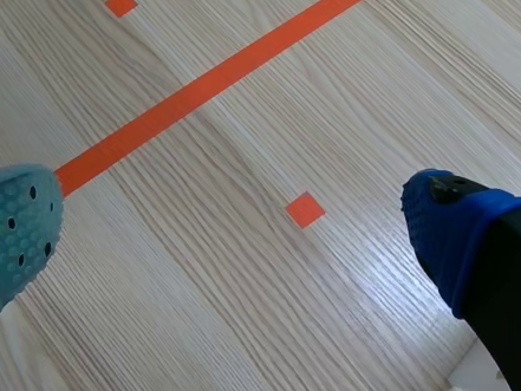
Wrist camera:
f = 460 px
the small red square width across: 2.0cm.
